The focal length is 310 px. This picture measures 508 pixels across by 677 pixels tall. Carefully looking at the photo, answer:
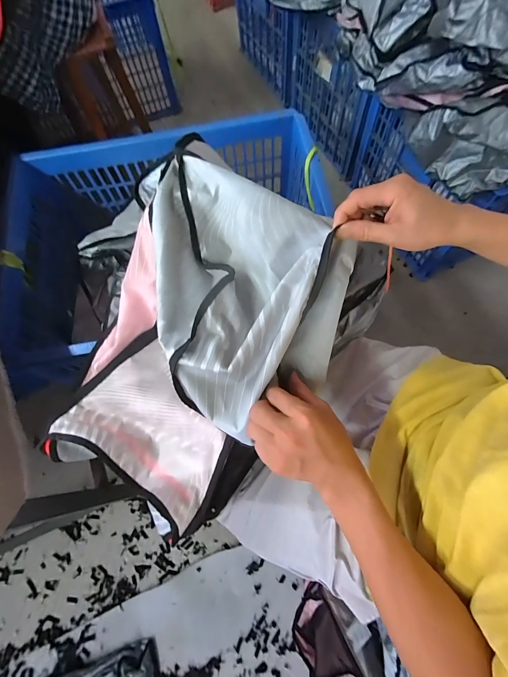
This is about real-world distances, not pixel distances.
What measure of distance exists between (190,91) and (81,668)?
8.017 feet

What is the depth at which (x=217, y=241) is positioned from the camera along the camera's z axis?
1.468ft

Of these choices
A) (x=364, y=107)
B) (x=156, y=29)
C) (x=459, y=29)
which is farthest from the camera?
(x=156, y=29)

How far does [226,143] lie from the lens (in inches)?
35.31

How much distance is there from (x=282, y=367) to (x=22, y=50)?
1181mm

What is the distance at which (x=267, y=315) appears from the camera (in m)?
0.370

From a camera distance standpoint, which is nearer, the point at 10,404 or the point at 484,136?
the point at 10,404

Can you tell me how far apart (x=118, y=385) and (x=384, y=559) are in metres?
0.402

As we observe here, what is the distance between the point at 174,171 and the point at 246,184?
0.107m

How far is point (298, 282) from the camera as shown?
0.374 m

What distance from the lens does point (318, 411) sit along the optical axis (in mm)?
357

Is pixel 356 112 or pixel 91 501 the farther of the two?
pixel 356 112

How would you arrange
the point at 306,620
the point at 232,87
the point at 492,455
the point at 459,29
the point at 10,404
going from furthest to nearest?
the point at 232,87
the point at 306,620
the point at 459,29
the point at 10,404
the point at 492,455

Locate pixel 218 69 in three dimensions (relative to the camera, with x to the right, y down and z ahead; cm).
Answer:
(-20.1, -152.7, 177.6)

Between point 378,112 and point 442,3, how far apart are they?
1.427 feet

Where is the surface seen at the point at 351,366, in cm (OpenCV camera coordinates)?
(16.3, 4.7, 52.3)

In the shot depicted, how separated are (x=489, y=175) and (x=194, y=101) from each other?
5.046ft

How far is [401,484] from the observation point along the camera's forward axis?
1.349ft

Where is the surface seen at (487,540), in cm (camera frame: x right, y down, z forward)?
(22.0, 19.0, 29.5)

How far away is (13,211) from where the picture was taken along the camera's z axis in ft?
3.454

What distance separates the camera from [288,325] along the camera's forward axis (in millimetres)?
360

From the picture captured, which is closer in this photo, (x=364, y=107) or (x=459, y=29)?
(x=459, y=29)

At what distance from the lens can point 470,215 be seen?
0.342 metres
